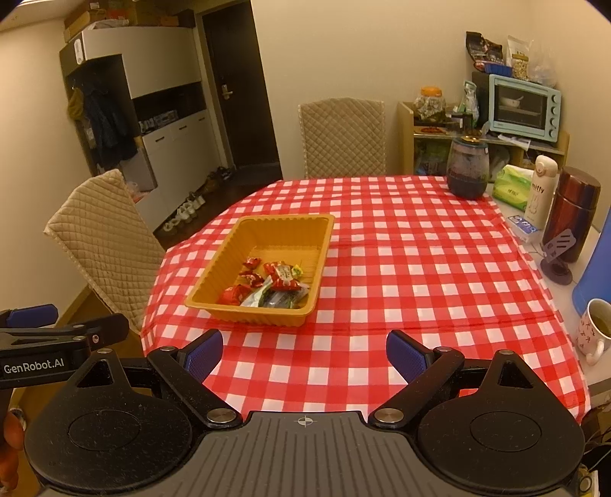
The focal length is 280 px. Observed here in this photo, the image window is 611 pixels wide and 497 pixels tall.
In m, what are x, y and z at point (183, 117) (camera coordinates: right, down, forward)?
(-1.326, -1.597, 2.620)

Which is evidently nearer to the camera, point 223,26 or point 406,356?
point 406,356

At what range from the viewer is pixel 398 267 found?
52.8cm

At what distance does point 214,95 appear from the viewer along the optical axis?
2.871 meters

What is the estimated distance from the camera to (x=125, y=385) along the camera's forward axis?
0.200ft

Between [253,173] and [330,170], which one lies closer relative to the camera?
[330,170]

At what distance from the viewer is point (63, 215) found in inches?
27.52

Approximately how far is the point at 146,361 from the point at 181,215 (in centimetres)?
268.6

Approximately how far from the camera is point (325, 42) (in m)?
1.218

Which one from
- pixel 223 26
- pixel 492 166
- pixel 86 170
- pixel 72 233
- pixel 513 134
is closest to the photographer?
pixel 72 233

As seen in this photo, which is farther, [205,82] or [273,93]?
[205,82]

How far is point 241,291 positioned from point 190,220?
2.297 m

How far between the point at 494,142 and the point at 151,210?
254.0 cm

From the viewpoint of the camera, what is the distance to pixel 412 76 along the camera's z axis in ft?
4.073

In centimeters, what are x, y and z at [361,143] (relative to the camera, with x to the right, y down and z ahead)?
(29.2, -61.3, 134.7)

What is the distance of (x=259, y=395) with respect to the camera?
0.365 meters

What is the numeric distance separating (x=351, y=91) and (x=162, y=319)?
4.870 feet

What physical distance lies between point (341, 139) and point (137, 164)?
6.001ft

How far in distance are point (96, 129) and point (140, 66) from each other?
2.347ft

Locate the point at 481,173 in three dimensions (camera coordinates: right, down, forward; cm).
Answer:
(48.7, -24.9, 64.6)

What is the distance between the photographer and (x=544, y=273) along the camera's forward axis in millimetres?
443

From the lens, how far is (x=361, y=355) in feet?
1.296

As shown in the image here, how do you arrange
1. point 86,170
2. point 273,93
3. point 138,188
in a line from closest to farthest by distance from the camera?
point 273,93 < point 86,170 < point 138,188
